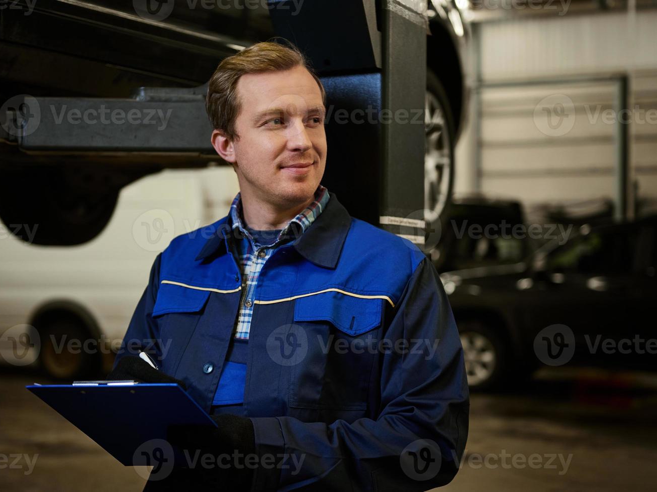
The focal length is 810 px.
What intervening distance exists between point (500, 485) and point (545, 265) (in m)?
2.88

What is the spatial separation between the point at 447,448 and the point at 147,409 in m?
0.59

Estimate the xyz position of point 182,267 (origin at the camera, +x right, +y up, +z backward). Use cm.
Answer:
(-35, -5, -194)

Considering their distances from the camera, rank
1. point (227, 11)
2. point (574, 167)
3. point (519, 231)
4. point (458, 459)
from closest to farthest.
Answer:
point (458, 459) → point (227, 11) → point (519, 231) → point (574, 167)

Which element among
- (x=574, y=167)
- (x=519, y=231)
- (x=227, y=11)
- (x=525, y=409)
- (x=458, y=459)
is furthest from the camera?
(x=574, y=167)

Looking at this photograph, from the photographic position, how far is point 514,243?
28.0 feet

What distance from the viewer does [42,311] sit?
25.2 feet

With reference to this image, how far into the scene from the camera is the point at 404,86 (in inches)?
92.4

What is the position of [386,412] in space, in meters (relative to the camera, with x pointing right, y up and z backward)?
(0.12, -0.33, -1.63)

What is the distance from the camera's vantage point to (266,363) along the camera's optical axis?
1.70m

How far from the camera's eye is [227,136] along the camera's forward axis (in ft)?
6.40

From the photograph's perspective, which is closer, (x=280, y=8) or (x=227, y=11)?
(x=280, y=8)

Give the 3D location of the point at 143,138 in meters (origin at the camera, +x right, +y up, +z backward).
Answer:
(-0.54, 0.31, -2.34)

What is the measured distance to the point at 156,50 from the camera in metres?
2.77

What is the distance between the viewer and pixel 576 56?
16.1 m

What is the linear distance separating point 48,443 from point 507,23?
13479 mm

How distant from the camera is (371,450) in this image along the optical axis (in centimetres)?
159

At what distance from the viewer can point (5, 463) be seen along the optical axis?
5.10 meters

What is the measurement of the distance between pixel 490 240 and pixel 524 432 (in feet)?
9.75

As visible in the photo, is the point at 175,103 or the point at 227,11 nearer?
the point at 175,103

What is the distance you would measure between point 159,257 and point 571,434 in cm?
463

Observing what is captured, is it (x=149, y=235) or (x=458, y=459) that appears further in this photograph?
(x=149, y=235)

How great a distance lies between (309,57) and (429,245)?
1.63 meters
